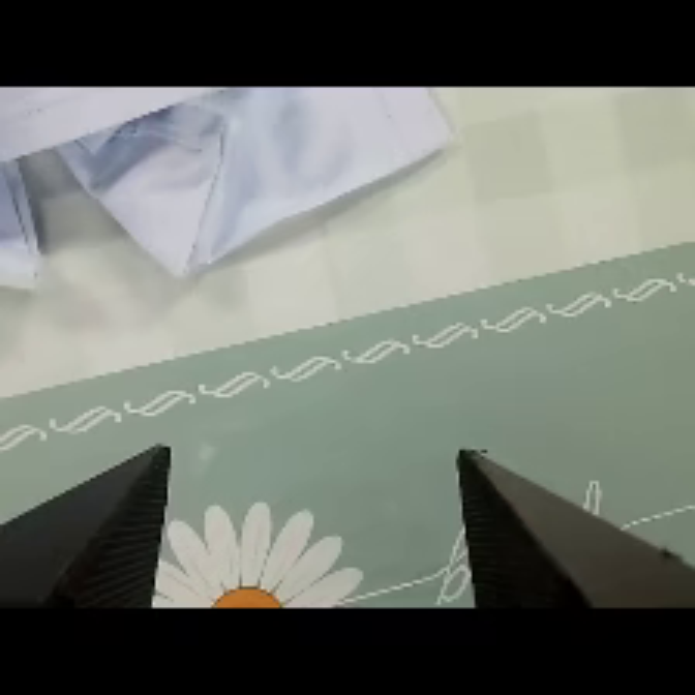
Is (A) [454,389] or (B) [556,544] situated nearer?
(B) [556,544]

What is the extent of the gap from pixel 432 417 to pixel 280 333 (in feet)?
0.279

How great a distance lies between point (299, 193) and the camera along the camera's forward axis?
350 millimetres

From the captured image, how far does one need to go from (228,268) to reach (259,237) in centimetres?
2.1

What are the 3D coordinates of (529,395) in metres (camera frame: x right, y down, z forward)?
(0.102, 0.018, 0.371)

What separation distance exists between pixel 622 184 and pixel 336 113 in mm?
147

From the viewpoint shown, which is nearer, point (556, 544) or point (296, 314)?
point (556, 544)

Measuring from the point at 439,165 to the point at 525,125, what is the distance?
0.157 ft

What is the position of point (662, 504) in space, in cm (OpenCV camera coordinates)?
(17.3, 7.4, 38.1)

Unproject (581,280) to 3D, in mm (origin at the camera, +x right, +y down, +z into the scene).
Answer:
(129, -39, 372)

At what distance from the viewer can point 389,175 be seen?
14.04 inches

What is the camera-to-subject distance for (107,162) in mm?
339

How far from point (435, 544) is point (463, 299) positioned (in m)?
0.122

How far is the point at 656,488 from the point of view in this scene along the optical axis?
38.1 centimetres

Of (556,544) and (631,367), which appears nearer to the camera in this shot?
(556,544)

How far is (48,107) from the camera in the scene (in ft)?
1.096

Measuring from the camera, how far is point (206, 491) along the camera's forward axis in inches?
13.94

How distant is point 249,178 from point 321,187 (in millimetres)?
34

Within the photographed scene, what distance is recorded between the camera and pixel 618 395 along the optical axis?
0.377 meters

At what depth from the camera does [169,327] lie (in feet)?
1.141

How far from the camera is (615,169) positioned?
37.1 centimetres
